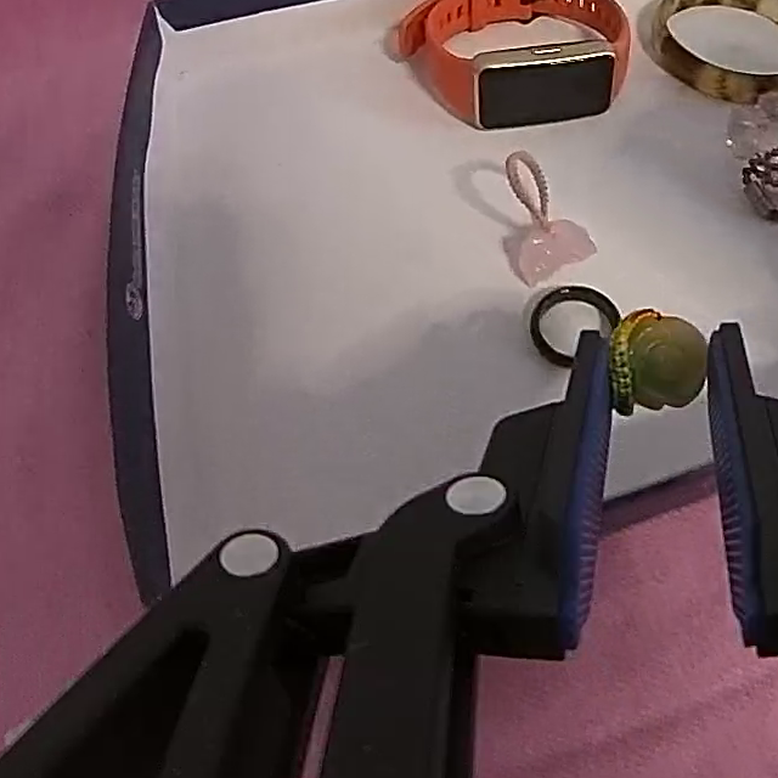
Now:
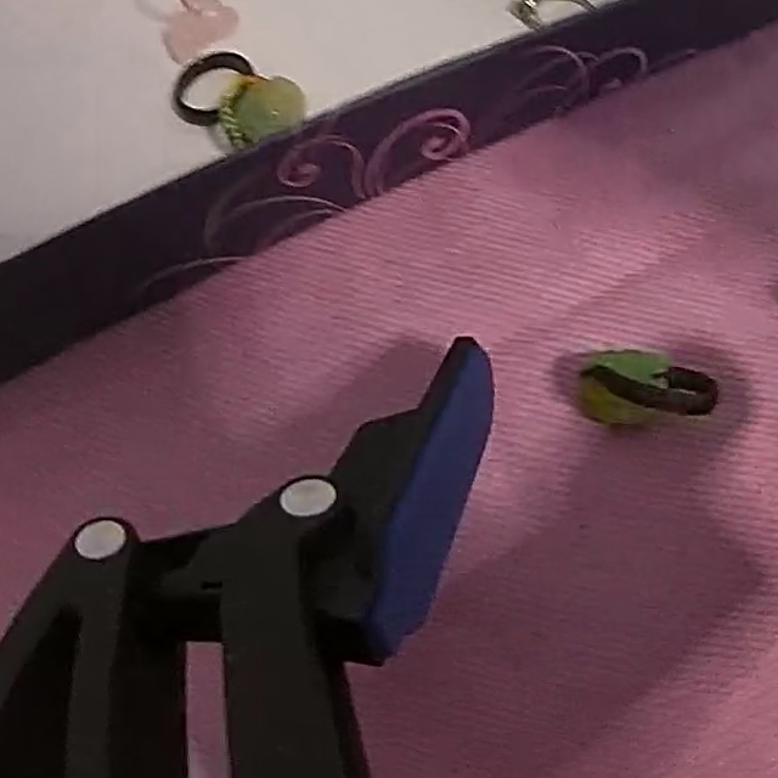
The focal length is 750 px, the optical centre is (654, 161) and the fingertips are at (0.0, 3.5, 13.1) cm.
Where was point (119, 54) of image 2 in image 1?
[447, 249]
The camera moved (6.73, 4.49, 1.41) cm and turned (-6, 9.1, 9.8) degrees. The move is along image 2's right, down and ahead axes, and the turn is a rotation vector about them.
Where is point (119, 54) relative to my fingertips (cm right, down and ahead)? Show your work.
In image 1: (447, 249)
Lens distortion: too large to triangulate
Depth ≈ 16.5 cm
Right of the camera ≈ -14.6 cm
Down from the camera ≈ -2.9 cm
From the fingertips = (right, down, depth) - fingertips = (-14.6, -2.9, 16.5) - (0.0, 3.5, 13.1) = (-14.6, -6.4, 3.4) cm
Between the fingers? no
